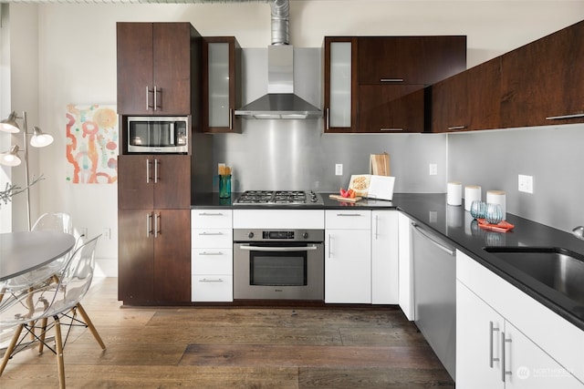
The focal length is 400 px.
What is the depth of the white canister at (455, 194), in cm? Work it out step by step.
Endpoints: (454, 182), (454, 206)
Physical span ≈ 18.3 cm
Apparent span = 206 − 182 = 24 px
Distance = focal length × physical span / apparent span = 400 × 18.3 / 24 = 305.0 cm
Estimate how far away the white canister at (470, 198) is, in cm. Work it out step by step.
Endpoints: (470, 185), (470, 211)
Physical span ≈ 18.2 cm
Apparent span = 211 − 185 = 26 px
Distance = focal length × physical span / apparent span = 400 × 18.2 / 26 = 280.0 cm
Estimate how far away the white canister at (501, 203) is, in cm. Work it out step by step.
Endpoints: (501, 190), (502, 220)
Physical span ≈ 18.4 cm
Apparent span = √((502 − 501)² + (220 − 190)²) = 30 px
Distance = focal length × physical span / apparent span = 400 × 18.4 / 30 = 245.3 cm
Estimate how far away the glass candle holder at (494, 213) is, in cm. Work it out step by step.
Endpoints: (494, 203), (494, 224)
Physical span ≈ 11.9 cm
Apparent span = 224 − 203 = 21 px
Distance = focal length × physical span / apparent span = 400 × 11.9 / 21 = 226.7 cm
